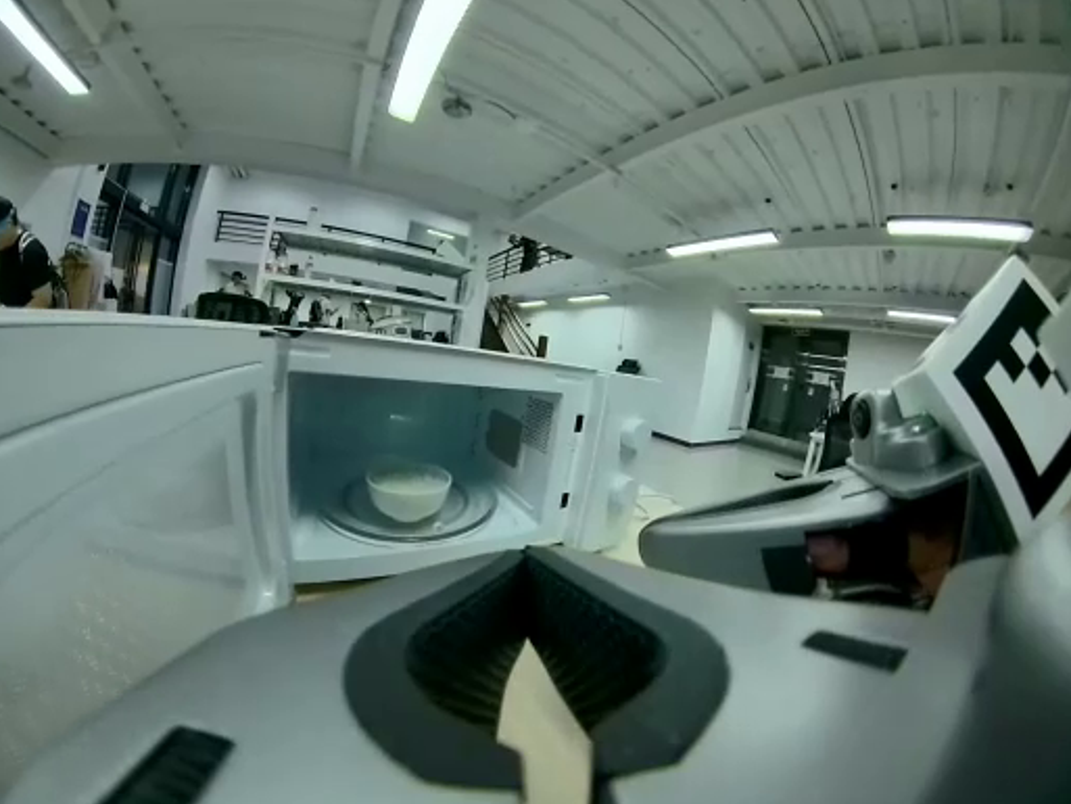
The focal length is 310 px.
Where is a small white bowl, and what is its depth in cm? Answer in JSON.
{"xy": [406, 491], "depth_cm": 33.2}
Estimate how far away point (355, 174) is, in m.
2.70
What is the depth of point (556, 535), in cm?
41.2
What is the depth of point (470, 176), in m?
3.07
